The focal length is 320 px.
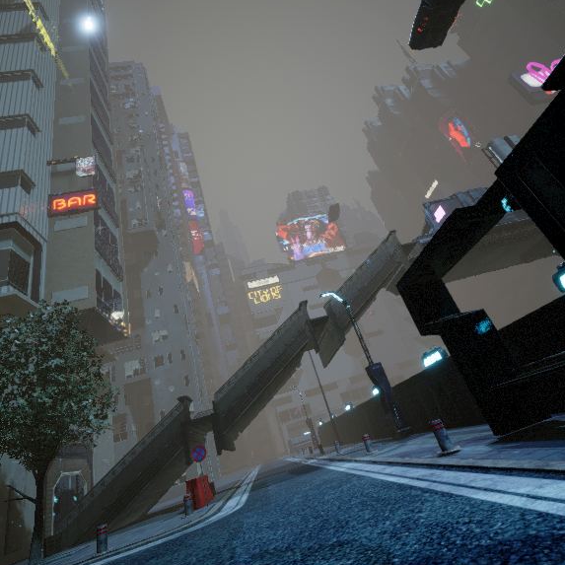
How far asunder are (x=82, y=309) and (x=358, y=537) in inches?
845

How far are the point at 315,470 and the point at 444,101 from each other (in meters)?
91.1

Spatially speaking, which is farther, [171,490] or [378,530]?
[171,490]

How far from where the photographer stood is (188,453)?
1246cm

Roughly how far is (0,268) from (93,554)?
17.4 m

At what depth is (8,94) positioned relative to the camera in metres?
25.0

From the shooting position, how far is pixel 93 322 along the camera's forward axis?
21.6 m

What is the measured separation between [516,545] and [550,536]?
0.72 feet

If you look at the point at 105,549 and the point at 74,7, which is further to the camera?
the point at 74,7

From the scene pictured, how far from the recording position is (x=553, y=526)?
2.10 metres

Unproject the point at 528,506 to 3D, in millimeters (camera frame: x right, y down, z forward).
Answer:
(2015, 1843, 2535)

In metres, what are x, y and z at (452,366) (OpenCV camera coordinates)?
(5.27, 2.63, 9.73)

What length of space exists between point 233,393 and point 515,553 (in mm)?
13635

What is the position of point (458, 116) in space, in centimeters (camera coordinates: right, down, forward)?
(4108, -3859, 7497)

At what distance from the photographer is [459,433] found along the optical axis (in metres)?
8.39

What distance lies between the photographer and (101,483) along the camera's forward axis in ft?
41.1

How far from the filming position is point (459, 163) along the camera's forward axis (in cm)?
7926

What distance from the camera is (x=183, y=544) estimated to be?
5513 millimetres

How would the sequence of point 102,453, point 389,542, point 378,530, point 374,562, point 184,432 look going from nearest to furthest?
point 374,562, point 389,542, point 378,530, point 184,432, point 102,453

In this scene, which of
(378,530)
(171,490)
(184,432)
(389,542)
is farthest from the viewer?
(171,490)

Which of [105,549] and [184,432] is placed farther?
[184,432]

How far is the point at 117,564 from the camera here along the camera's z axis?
223 inches

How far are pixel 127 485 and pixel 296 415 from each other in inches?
2648
